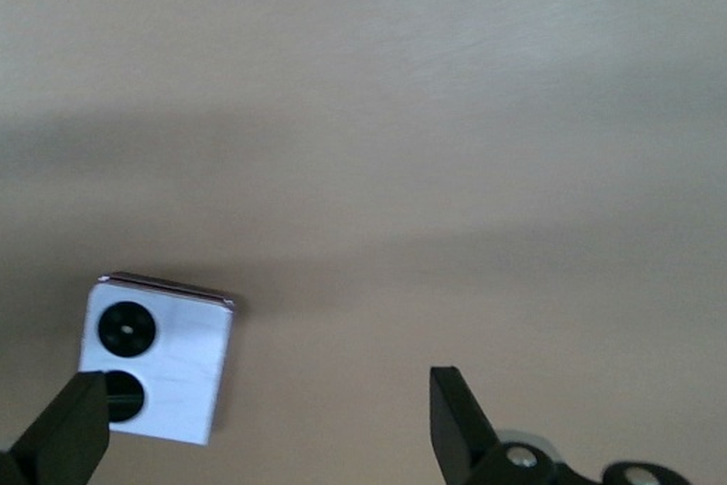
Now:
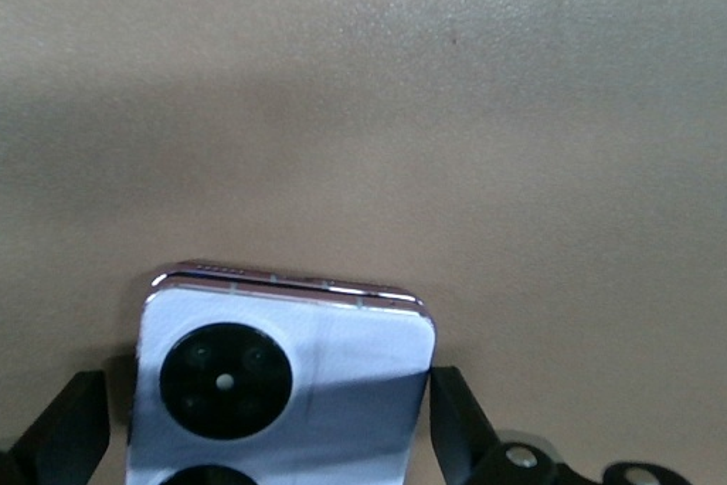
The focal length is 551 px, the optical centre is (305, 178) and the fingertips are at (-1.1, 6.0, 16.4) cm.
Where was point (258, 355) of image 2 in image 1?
[143, 318]
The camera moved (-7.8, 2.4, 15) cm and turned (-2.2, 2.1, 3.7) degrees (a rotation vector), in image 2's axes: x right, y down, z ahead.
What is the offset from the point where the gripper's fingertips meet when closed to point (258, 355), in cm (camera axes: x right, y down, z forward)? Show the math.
In image 1: (143, 318)
Lens distortion: small
Without the rotation = (143, 318) rotated by (2.2, -2.1, -3.7) degrees = (131, 308)
Parallax in x = 131 − 258 = -127 px
Pixels from centre = 131 − 305 = -174 px
Depth = (focal length × move right − pixels from centre × move ahead) / parallax = (551 × (-7.8) − (-174) × 15) / (-127) = (-4297.8 − (-2610)) / (-127) = -1687.8 / (-127) = 13.3 cm
Right of the camera = (x − centre x) × depth / focal length = (258 − 305) × 13.3 / 551 = -1.1 cm
Down from the camera = (y − centre y) × depth / focal length = (355 − 178) × 13.3 / 551 = 4.3 cm
Offset = (right, down, depth) − fingertips = (-1.1, 4.3, 13.3) − (-1.1, 6.0, 16.4) = (0.0, -1.7, -3.1) cm
Would the fingertips close on that exact spot? no
